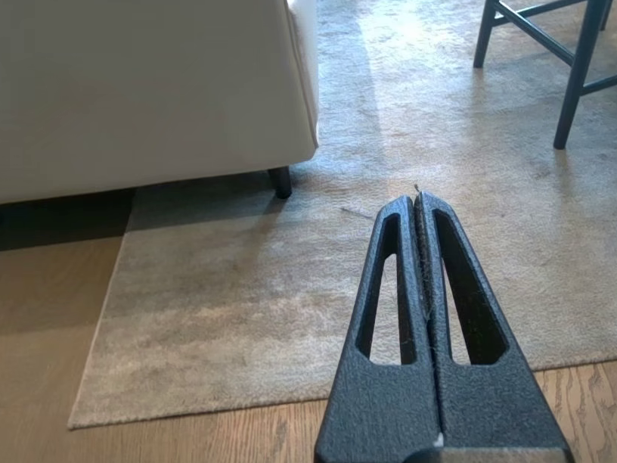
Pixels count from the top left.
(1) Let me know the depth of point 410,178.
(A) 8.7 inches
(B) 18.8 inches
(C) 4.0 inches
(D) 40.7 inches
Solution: D
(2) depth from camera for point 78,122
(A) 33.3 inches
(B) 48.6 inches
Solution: A
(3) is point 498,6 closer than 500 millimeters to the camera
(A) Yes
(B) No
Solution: B
